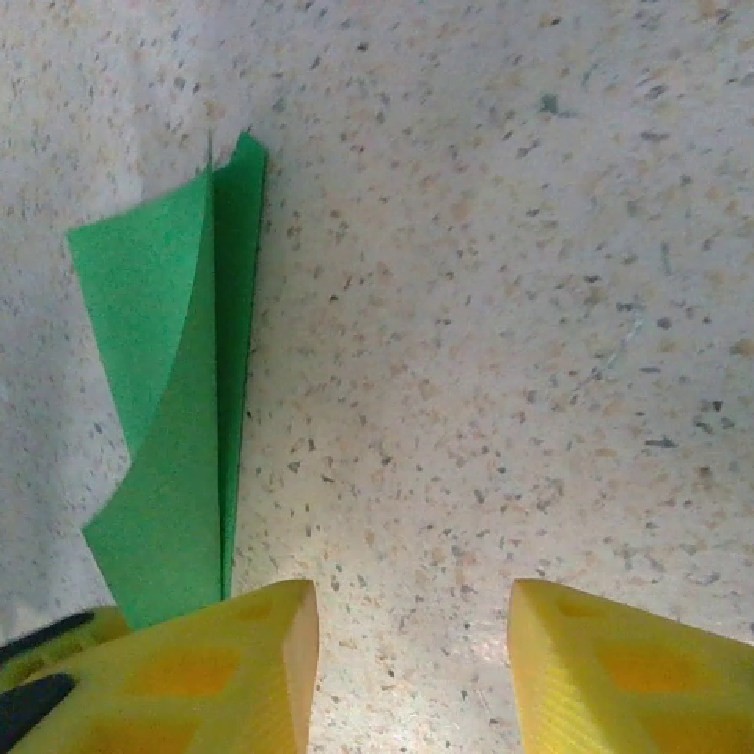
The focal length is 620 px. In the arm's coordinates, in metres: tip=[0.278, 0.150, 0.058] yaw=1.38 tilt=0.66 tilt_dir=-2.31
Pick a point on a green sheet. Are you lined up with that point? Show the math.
Green sheet: pixel (165, 267)
Where the gripper would land if lowered vertically: (535, 516)
Error right in the picture ≈ -0.115 m
Error up in the picture ≈ 0.057 m
Picture right, in the arm's axes = (cos(yaw), sin(yaw)) = (cos(1.38), sin(1.38)) = (0.190, 0.982)
Picture up, in the arm's axes = (-sin(yaw), cos(yaw)) = (-0.982, 0.190)
Move = error right · picture right + error up · picture up = -0.115 · (0.190, 0.982) + 0.057 · (-0.982, 0.190) = (-0.078, -0.102) m
Target = tip + move = (0.278, 0.150) + (-0.078, -0.102) = (0.200, 0.048) m
Length of the move = √((-0.078)² + (-0.102)²) = 0.128 m
Lined up (within 0.02 m)? 0.128 ≥ 0.02, so no
